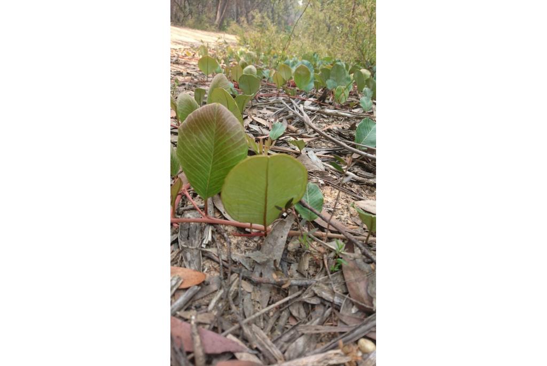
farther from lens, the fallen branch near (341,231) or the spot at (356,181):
spot at (356,181)
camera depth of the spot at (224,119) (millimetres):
529
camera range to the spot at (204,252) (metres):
0.569
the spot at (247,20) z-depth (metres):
0.775
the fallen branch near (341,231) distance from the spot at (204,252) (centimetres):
14.3
